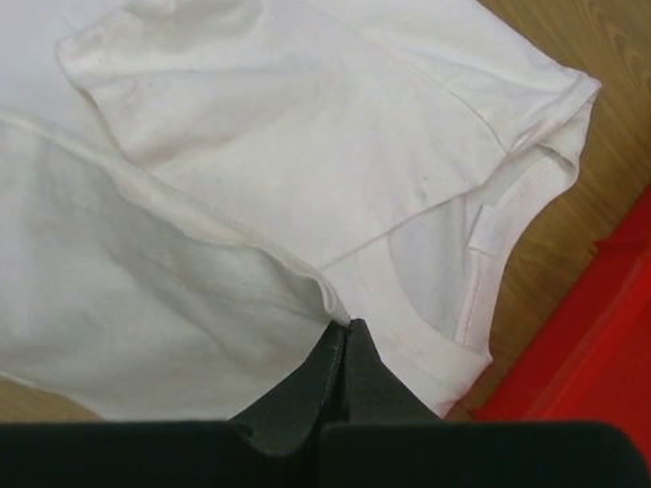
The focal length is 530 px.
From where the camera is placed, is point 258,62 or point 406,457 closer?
point 406,457

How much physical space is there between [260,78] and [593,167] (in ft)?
0.79

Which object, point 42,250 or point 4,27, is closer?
point 42,250

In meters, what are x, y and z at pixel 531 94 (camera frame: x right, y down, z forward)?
(0.133, -0.096, 0.332)

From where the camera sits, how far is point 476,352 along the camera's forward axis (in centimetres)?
33.0

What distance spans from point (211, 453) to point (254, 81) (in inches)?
11.37

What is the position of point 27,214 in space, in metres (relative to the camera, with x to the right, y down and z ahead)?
(-0.119, -0.012, 0.221)

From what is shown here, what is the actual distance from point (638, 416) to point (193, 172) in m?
0.35

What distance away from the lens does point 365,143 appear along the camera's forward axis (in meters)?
0.32

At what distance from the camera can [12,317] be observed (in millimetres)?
213

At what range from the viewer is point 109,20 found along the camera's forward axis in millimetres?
282

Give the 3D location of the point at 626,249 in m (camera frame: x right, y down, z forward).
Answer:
(0.195, 0.003, 0.327)

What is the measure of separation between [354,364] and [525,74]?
0.29 meters

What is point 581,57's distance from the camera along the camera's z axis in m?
0.37

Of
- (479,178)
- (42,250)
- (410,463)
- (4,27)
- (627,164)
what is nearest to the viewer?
(410,463)

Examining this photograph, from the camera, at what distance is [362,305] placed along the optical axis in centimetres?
31.7

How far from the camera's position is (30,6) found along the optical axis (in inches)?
11.06

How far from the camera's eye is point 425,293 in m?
0.33

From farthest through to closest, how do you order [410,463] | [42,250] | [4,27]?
[4,27]
[42,250]
[410,463]

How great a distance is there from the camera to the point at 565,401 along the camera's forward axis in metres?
0.26

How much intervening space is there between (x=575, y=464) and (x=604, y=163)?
39.2 centimetres

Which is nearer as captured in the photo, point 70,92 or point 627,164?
point 70,92

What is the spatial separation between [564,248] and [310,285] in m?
0.27
